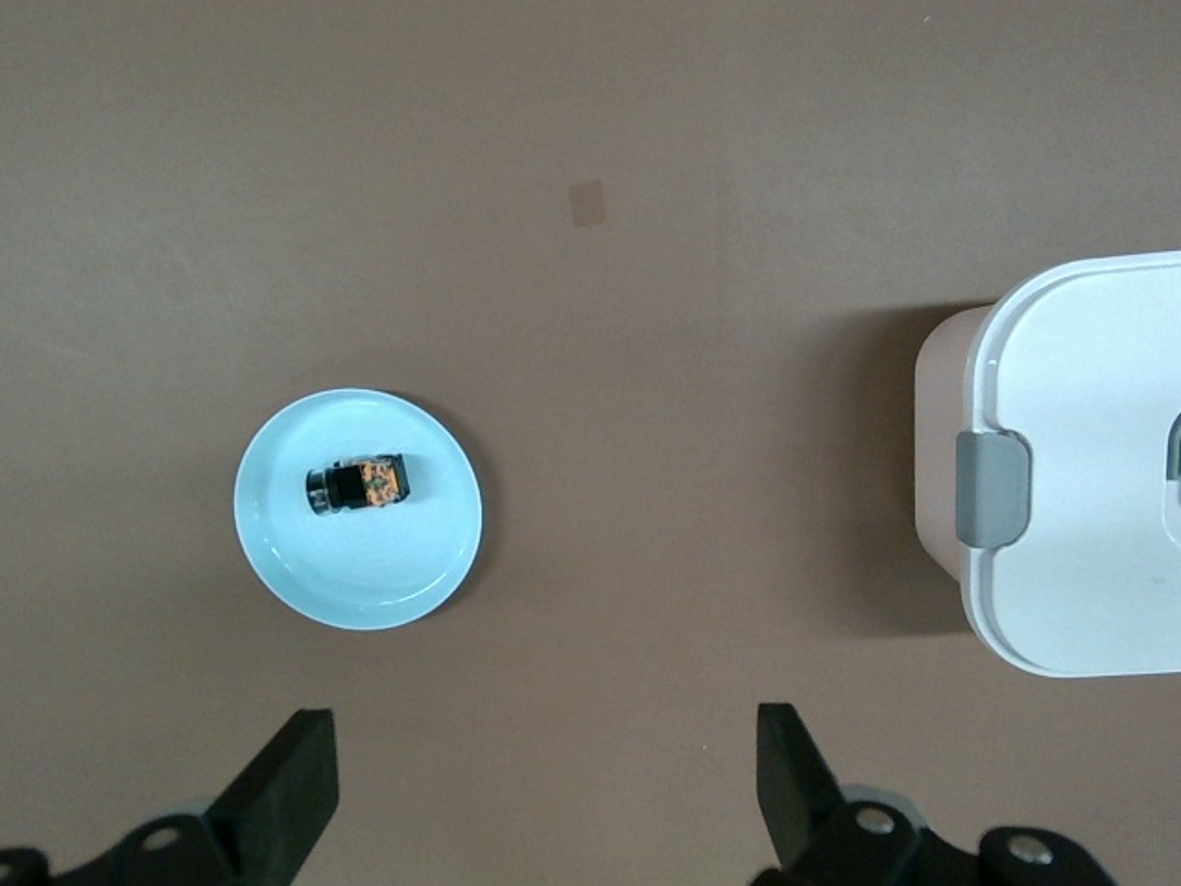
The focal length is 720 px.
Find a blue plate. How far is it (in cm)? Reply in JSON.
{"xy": [371, 567], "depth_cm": 55.7}
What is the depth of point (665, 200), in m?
0.510
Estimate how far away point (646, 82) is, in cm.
49.7
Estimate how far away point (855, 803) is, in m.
0.112
